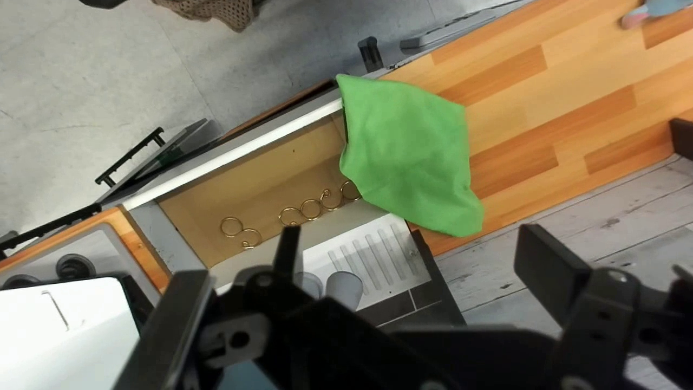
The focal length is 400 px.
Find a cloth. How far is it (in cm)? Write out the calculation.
Position in the image: (406, 146)
Opposite edges: (406, 83), (413, 223)
Size in the image = √((413 − 406)² + (223 − 83)²) = 140 px
Actual size ≈ 18.2 cm
Distance from the camera = focal length × actual size ÷ size in the image = 400 × 18.2 ÷ 140 = 52.0 cm
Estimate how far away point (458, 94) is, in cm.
47.8
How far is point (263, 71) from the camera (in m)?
1.036
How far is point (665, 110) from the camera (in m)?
0.487
